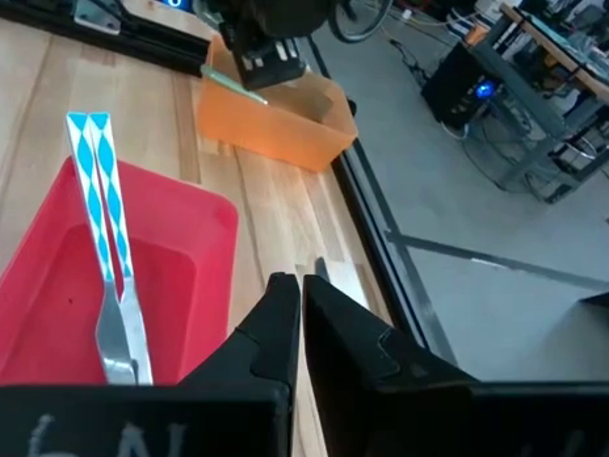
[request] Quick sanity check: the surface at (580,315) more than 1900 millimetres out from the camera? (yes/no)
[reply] yes
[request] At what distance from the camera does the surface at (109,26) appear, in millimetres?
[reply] Close to 482 millimetres.
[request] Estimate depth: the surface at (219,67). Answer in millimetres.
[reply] The surface at (219,67) sits about 529 millimetres away.
